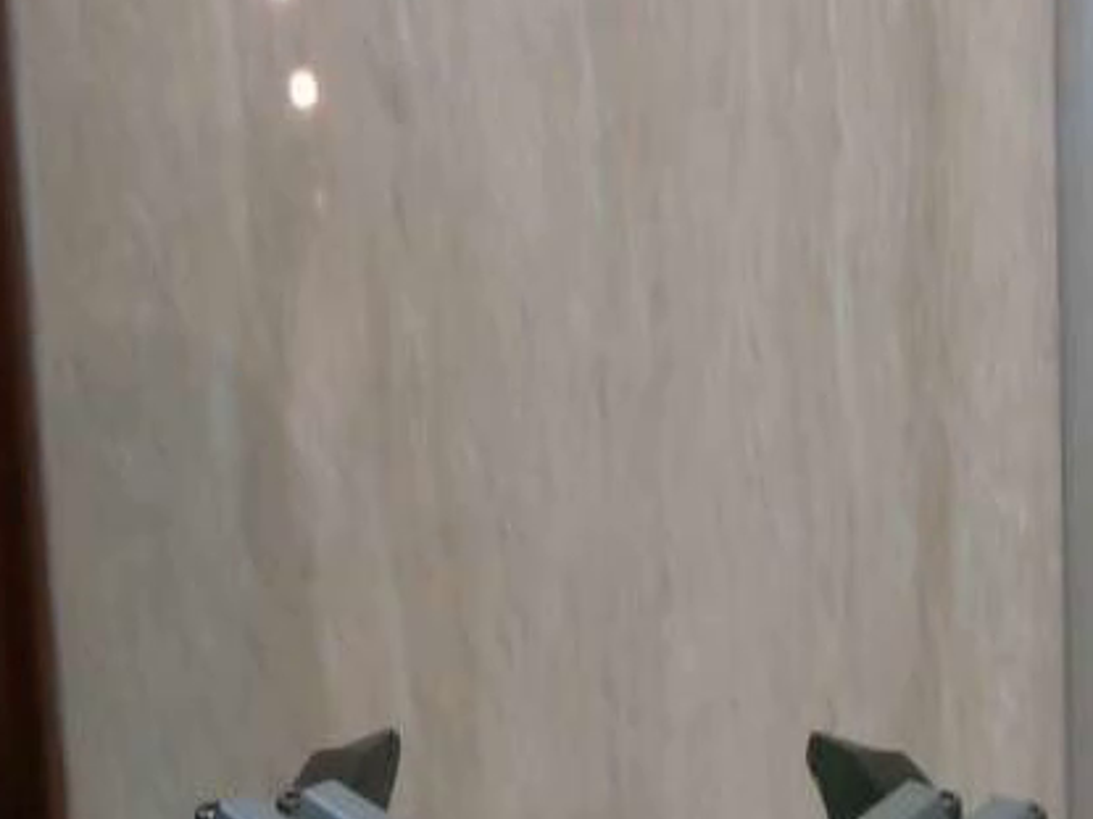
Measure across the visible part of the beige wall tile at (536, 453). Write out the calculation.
Real size ≈ 47.2 cm
Edge pixels: (45, 461), (1056, 445)
Size in pixels = √((1056 − 45)² + (461 − 445)²) = 1011 px
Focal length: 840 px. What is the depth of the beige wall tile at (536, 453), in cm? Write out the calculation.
Distance from the camera = focal length × real size ÷ size in pixels = 840 × 47.2 ÷ 1011 = 39.2 cm
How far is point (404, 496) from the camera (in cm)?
36.0
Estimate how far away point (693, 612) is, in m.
0.39
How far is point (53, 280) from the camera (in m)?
0.33
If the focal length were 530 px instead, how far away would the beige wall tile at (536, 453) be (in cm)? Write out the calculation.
Distance from the camera = focal length × real size ÷ size in pixels = 530 × 47.2 ÷ 1011 = 24.7 cm
